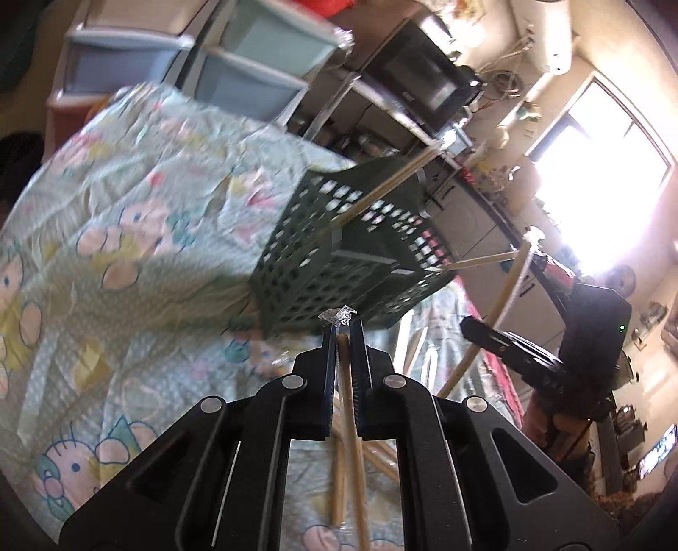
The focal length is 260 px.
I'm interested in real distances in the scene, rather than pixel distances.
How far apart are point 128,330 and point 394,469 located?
23.5 centimetres

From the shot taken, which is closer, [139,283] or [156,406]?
[156,406]

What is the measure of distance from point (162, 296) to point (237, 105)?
59.8 cm

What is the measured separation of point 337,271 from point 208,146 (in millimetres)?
323

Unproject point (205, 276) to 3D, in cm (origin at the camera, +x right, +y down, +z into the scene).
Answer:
(-11.6, 0.5, 20.7)

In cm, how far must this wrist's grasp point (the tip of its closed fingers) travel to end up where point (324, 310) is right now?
8.5

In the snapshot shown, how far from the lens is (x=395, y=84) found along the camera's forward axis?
66.0 cm

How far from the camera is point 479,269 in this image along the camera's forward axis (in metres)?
1.495

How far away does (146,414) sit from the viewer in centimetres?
11.1

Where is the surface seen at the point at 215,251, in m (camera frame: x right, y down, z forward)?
(-0.118, -0.018, 0.231)

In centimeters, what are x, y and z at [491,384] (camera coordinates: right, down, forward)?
(27.5, 20.6, 37.9)

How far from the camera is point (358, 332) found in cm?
10.7

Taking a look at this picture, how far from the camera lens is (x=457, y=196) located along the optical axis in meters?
1.541

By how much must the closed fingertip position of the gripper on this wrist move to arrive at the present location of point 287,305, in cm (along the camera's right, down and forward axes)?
(-3.7, -0.9, 5.6)

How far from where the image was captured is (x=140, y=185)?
214mm

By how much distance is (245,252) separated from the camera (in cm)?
25.4

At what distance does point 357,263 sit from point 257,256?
13.0 cm

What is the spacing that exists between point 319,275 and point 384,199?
4.43 inches

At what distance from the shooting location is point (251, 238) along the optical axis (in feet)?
0.894

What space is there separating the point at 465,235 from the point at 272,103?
1.398m

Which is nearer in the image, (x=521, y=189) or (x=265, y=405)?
(x=265, y=405)

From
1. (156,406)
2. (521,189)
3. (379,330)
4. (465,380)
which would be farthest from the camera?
(521,189)

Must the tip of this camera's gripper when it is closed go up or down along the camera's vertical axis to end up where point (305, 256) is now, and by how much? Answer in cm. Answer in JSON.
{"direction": "up", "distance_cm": 4.4}

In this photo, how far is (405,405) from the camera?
66 millimetres

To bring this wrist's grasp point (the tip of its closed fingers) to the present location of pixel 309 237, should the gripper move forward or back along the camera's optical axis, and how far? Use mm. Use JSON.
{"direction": "forward", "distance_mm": 37}

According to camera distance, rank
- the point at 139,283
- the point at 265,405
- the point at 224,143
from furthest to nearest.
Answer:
the point at 224,143 > the point at 139,283 > the point at 265,405
